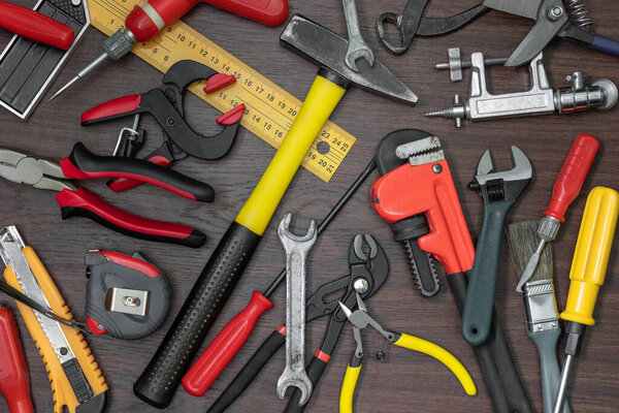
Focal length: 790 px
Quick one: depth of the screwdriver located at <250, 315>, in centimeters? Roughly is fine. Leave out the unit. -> 58
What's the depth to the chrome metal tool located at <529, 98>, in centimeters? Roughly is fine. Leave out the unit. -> 59
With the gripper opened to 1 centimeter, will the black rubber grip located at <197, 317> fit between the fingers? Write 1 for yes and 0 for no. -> 0
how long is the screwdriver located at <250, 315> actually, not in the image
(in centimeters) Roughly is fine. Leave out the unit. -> 22
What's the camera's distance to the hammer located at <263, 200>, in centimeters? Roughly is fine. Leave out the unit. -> 58
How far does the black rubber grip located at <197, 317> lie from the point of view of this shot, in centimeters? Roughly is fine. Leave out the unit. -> 58
